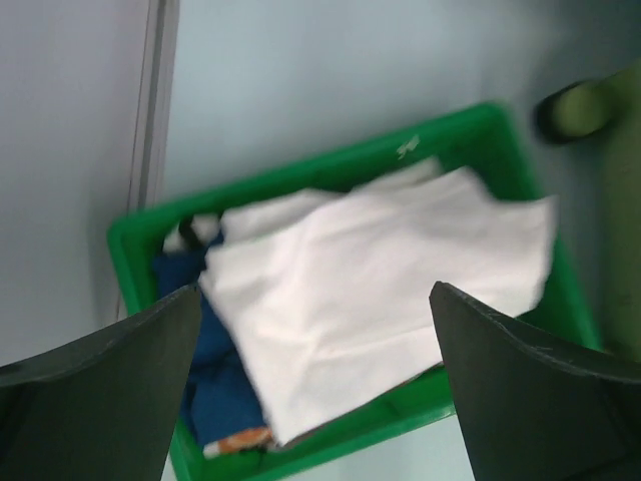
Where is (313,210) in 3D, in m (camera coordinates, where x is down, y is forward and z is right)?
(-0.023, 0.302, -0.004)

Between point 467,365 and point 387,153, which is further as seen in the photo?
point 387,153

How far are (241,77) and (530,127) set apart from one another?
31.4 cm

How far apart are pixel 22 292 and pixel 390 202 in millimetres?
348

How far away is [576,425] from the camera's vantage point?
0.066 meters

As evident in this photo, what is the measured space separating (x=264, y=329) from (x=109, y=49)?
330mm

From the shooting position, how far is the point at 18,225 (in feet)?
1.221

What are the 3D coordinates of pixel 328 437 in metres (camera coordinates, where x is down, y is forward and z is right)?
(0.169, 0.333, 0.008)

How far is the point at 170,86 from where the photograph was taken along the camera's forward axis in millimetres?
413

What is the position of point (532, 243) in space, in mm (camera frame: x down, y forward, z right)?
(2, 302, 167)

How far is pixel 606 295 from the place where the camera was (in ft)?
1.249

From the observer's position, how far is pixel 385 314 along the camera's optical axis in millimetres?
306

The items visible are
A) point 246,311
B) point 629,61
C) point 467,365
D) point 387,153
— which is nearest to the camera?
point 467,365

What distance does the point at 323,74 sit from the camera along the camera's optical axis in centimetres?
41.5

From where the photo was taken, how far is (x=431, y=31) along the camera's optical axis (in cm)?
42.5

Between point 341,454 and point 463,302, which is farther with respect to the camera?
point 341,454

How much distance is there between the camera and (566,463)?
0.070 metres

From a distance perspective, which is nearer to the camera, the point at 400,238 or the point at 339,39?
the point at 400,238

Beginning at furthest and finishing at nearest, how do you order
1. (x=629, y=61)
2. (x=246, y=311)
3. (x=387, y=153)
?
1. (x=629, y=61)
2. (x=387, y=153)
3. (x=246, y=311)

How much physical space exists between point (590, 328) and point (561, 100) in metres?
0.213

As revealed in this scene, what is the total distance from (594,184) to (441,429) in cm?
30.4

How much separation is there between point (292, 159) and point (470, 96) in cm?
20.4

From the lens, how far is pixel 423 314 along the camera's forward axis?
30.5cm
